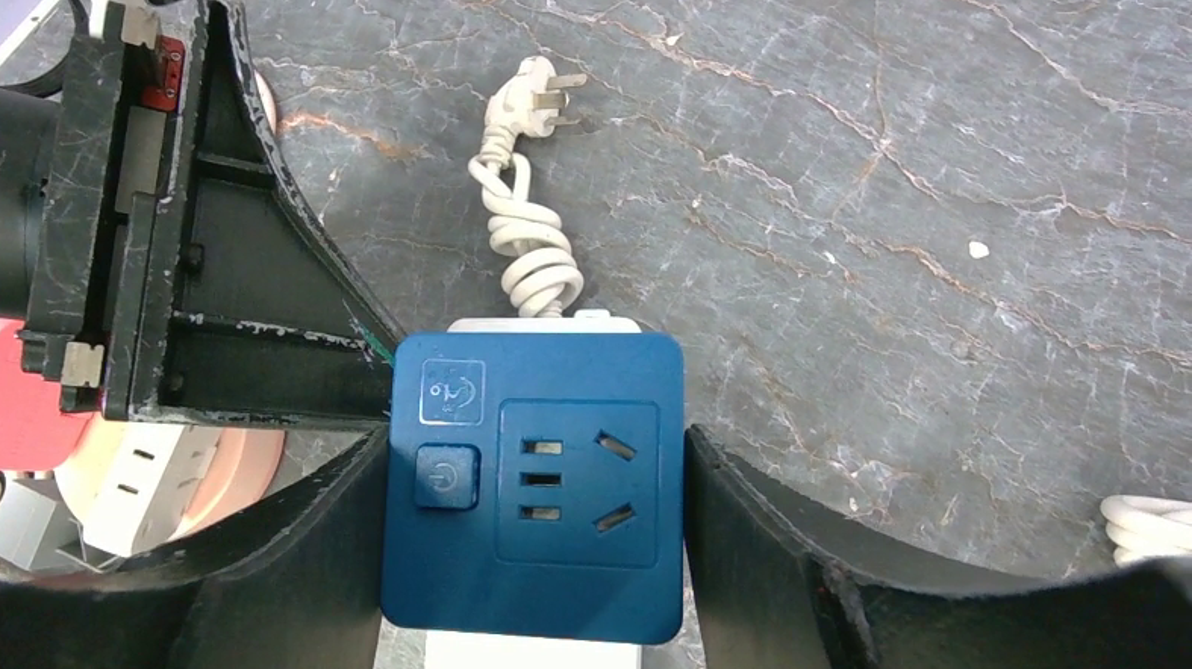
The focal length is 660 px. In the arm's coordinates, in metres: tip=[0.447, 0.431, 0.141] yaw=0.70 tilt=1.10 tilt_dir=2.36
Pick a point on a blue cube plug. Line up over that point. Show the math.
Blue cube plug: at (533, 504)
Going straight down, the gripper lands at: (539, 437)
Error right in the picture ~ 0.003 m
Error up in the picture ~ -0.015 m
Picture right, in the arm's axes = (cos(yaw), sin(yaw)) = (cos(0.70), sin(0.70)) = (0.765, 0.644)
Picture up, in the arm's axes = (-sin(yaw), cos(yaw)) = (-0.644, 0.765)
Move = error right * picture right + error up * picture up = 0.003 * (0.765, 0.644) + (-0.015) * (-0.644, 0.765) = (0.012, -0.010) m
Goal = tip + move = (0.447, 0.431) + (0.012, -0.010) = (0.459, 0.421) m
Distance to move = sqrt(0.012**2 + (-0.010)**2) = 0.016 m
Already lined up (within 0.02 m)? 0.016 < 0.02, so yes
